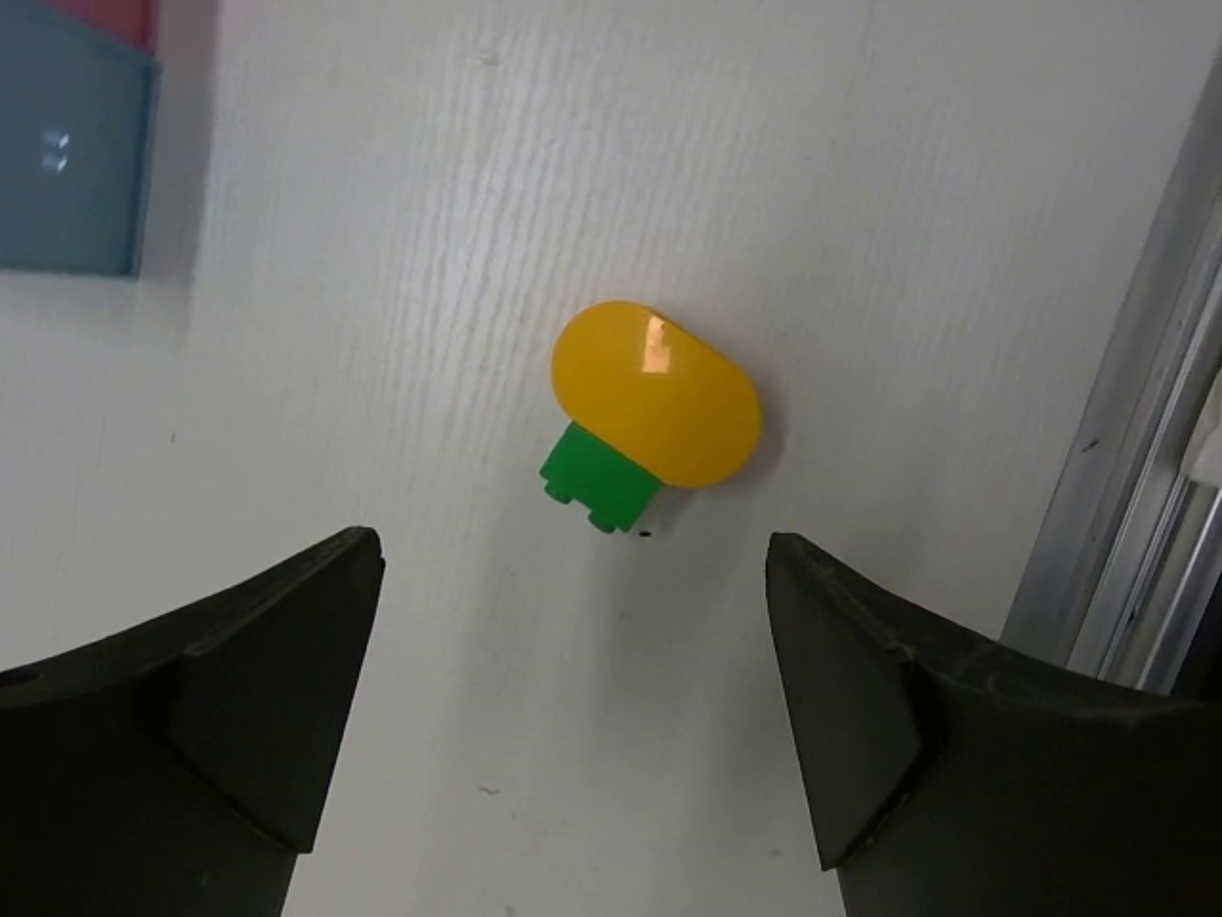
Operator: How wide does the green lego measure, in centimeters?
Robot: 1.9
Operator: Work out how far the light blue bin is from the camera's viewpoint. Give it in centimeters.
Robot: 22.5
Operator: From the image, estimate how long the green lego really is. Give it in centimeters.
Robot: 3.1
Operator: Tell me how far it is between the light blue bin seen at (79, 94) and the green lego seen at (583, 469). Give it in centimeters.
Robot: 19.1
